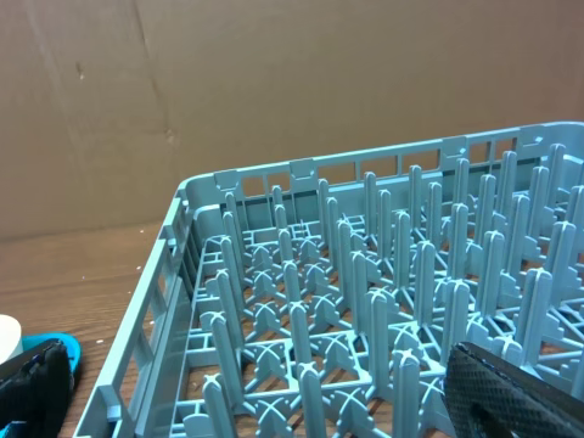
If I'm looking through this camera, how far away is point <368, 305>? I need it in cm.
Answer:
32.3 cm from the camera.
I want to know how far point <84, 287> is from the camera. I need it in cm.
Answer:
Roughly 48.0 cm.
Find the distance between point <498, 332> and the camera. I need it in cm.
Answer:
Depth: 34.0 cm.
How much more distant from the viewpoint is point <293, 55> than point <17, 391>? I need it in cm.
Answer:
Depth difference is 47.8 cm.
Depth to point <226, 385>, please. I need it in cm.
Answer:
About 27.0 cm from the camera.
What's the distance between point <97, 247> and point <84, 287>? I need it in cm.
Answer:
Around 11.0 cm, point to point.
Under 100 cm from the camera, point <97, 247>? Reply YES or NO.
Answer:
YES
